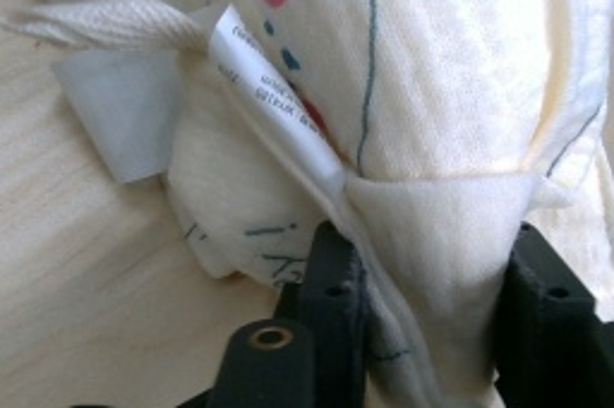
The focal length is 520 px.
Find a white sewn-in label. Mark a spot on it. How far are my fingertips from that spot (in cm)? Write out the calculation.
Where the fingertips would meet: pixel (423, 253), depth ≈ 11.2 cm
White sewn-in label: pixel (269, 99), depth ≈ 8.3 cm
Forward = object depth − fingertip depth = 8.3 − 11.2 = -2.9 cm
Right of the fingertips ≈ -2.7 cm
Down from the fingertips ≈ -2.6 cm
Distance = √(forward² + right² + down²) = √((-2.9)² + (-2.7)² + (-2.6)²) = 4.7 cm
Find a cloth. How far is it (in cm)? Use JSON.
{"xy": [392, 106], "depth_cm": 7.8}
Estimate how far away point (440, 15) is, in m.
0.075
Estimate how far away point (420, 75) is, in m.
0.076
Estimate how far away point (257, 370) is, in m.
0.062
